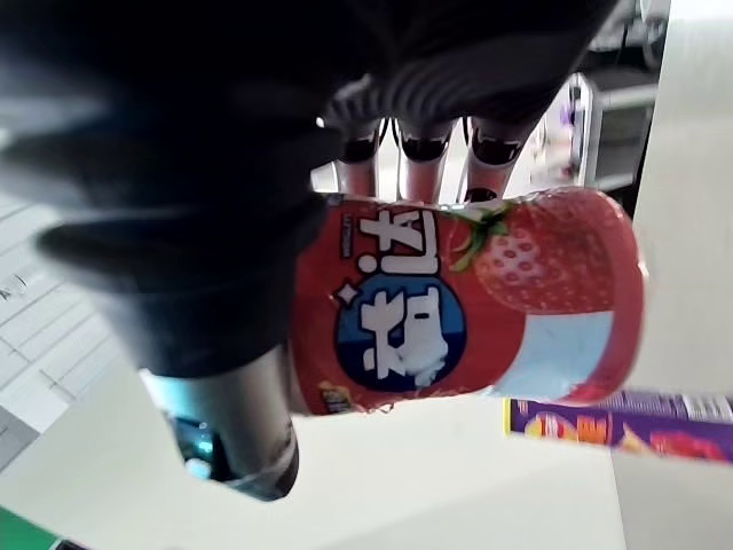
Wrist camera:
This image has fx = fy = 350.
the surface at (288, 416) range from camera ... 0.083 m.
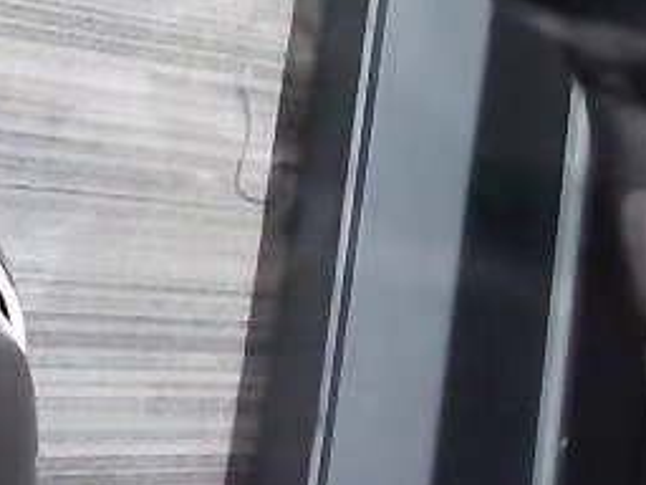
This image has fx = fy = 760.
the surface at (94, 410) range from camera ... 0.633 m.
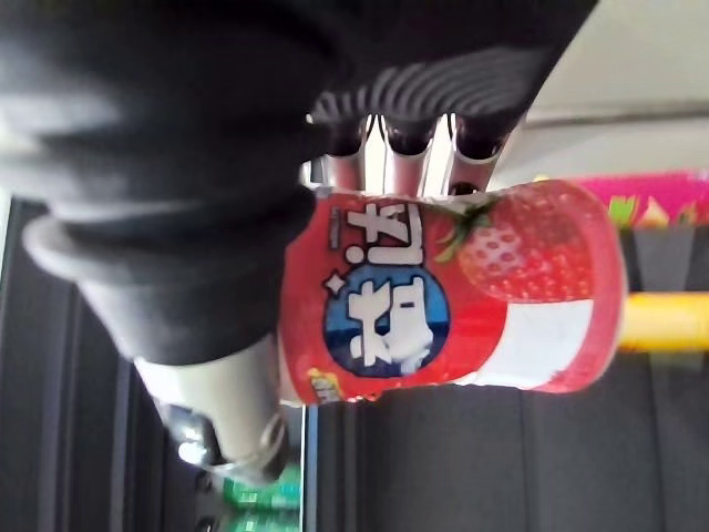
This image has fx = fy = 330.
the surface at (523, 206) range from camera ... 0.095 m.
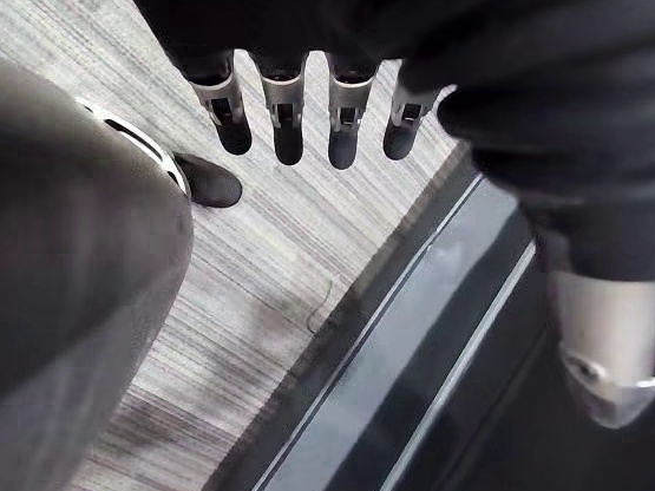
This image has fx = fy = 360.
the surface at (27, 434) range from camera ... 0.094 m.
